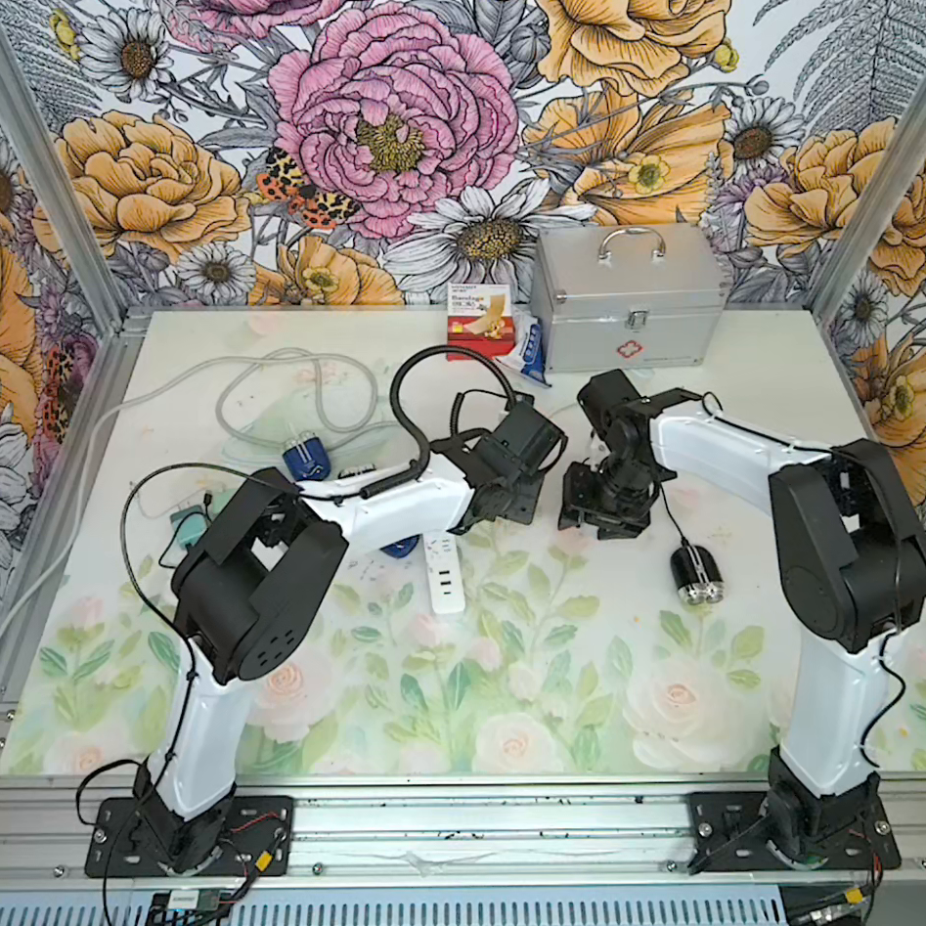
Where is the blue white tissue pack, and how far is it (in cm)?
(527, 358), 112.1 cm
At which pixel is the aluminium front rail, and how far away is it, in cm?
(334, 832), 77.0 cm
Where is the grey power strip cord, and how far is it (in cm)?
(180, 382), 114.3 cm
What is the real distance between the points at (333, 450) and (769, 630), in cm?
60.9
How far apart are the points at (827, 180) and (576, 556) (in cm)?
66.6
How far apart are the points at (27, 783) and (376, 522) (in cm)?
55.8
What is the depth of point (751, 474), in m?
0.60
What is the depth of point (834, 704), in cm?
58.7
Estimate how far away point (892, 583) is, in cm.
53.0
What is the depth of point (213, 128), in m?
1.03
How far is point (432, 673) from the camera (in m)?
0.86
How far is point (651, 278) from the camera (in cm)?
107.8
